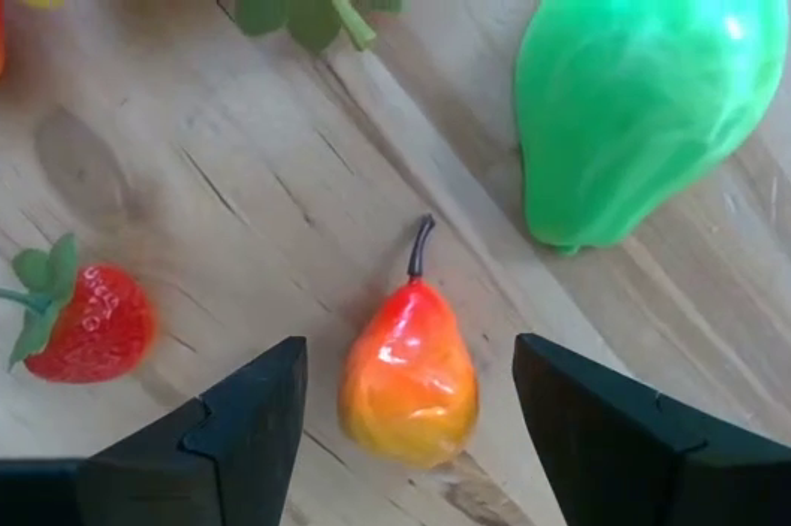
Mirror this picture across its horizontal midline: is the green fruit at (651, 73) now right or left of centre?
a) left
b) right

b

Reading the image line by line, starting at the top like a page of text, which of the orange-red pear-shaped fruit at (408, 390) or the green fruit at (651, 73) comes later?
a) the green fruit
b) the orange-red pear-shaped fruit

b

Spin the picture a full turn in its own plane. Which side of the green fruit at (651, 73) is the orange-red pear-shaped fruit at (408, 390) on then, left or right?
a) right
b) left

b

